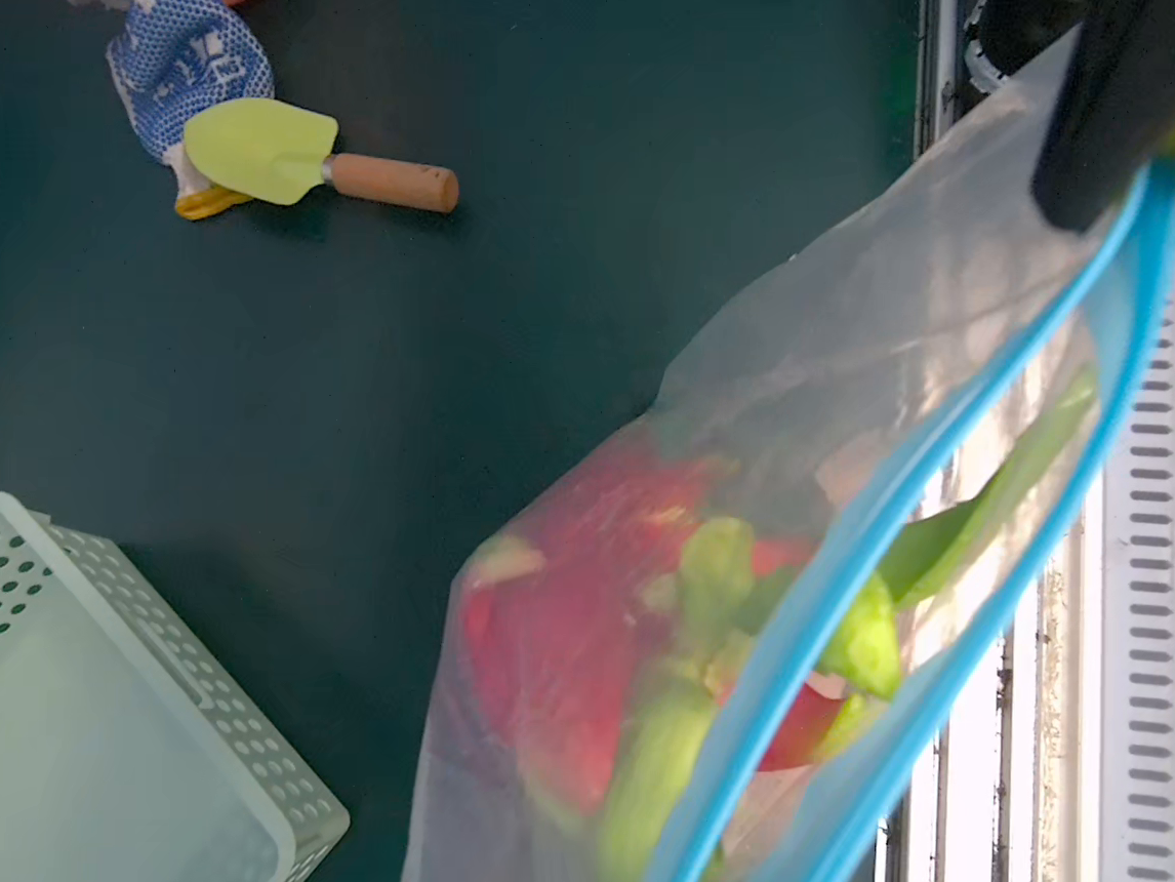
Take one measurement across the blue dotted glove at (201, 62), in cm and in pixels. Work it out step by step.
Physical span ≈ 9.5 cm
Edges: (123, 103), (254, 36)
Span in the image = √((254 - 123)² + (103 - 36)²) = 147 px
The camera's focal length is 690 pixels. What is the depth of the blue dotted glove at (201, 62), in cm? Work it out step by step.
Depth = focal length × physical span / span in the image = 690 × 9.5 / 147 = 44.6 cm
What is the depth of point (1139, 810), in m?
0.333
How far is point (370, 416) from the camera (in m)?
0.421
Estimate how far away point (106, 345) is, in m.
0.453
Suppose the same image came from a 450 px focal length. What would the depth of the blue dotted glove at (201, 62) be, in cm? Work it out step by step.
Depth = focal length × physical span / span in the image = 450 × 9.5 / 147 = 29.1 cm
